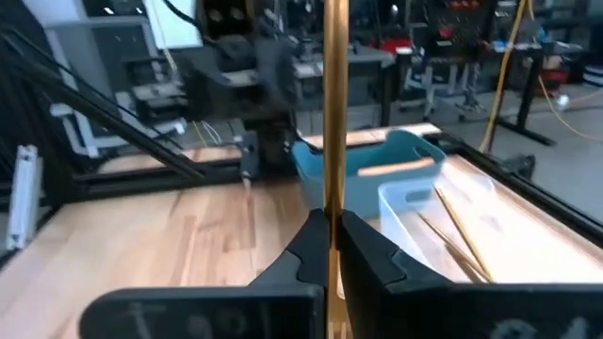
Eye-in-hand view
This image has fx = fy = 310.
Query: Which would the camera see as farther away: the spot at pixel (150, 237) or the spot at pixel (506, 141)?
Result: spot at pixel (506, 141)
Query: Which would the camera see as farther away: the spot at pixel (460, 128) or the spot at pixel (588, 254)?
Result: spot at pixel (460, 128)
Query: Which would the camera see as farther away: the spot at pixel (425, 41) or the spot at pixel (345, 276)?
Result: spot at pixel (425, 41)
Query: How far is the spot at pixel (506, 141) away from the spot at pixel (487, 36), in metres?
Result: 1.06
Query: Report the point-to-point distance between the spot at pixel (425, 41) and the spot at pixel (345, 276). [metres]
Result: 2.23
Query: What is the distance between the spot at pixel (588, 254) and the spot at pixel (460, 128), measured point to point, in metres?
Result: 2.92
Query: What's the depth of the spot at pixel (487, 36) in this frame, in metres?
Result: 2.05
